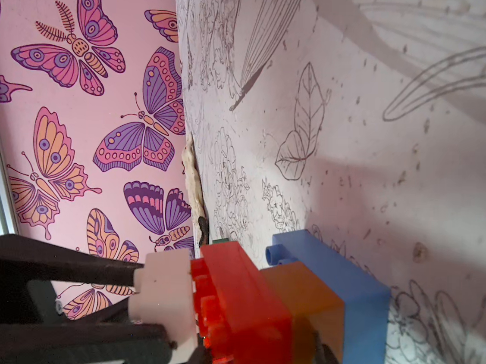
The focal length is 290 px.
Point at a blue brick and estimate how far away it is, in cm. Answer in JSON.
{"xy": [364, 295], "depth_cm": 10.1}
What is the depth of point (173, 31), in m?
0.661
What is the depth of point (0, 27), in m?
0.559
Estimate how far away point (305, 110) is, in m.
0.146
